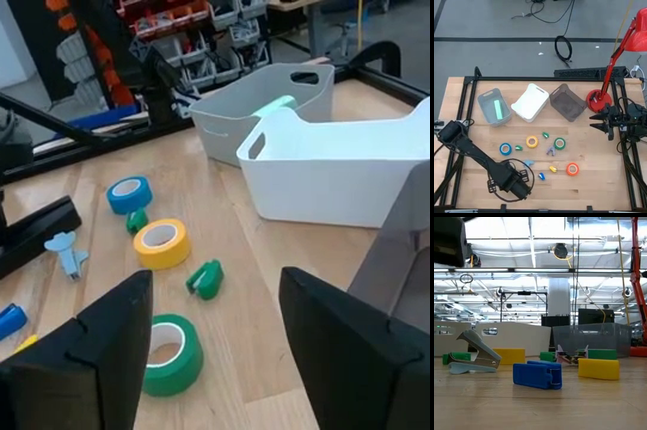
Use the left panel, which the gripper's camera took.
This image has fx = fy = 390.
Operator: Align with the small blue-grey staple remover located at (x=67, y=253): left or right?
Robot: I'd say left.
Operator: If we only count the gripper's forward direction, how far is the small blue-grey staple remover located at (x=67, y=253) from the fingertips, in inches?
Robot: About 11.9 in, forward only.
